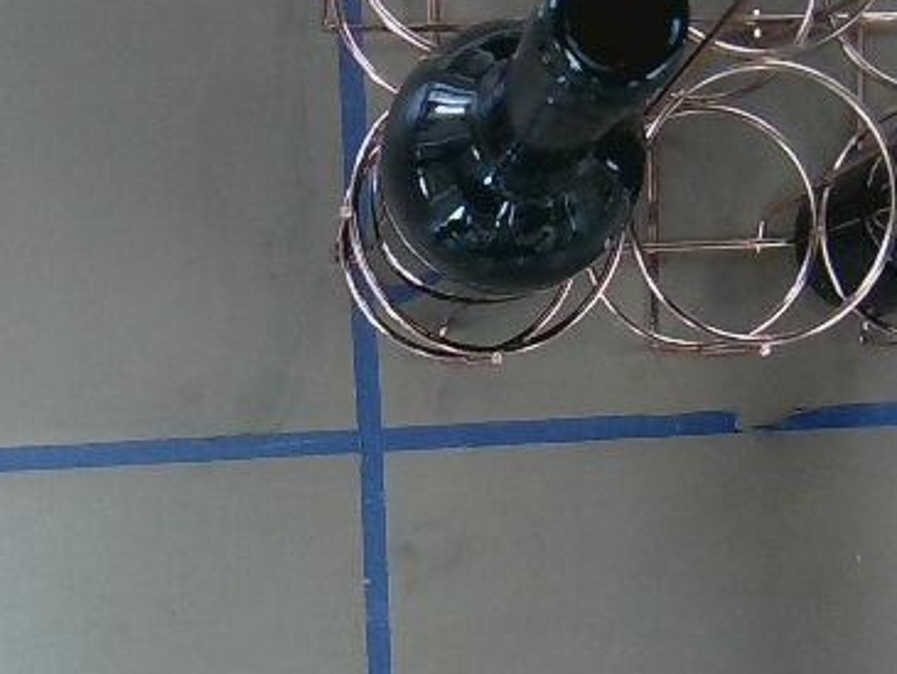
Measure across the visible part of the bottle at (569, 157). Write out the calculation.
Real size ≈ 6.4 cm
Edge pixels: (482, 25), (619, 232)
Size in the image = √((619 - 482)² + (232 - 25)²) = 248 px
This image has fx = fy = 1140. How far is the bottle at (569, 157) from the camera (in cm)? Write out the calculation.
Depth = focal length × real size / size in the image = 1140 × 6.4 / 248 = 29.4 cm
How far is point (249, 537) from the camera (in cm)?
47.1
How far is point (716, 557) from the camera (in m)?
0.481
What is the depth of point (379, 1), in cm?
45.0
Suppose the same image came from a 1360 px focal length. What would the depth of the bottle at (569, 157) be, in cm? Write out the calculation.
Depth = focal length × real size / size in the image = 1360 × 6.4 / 248 = 35.1 cm
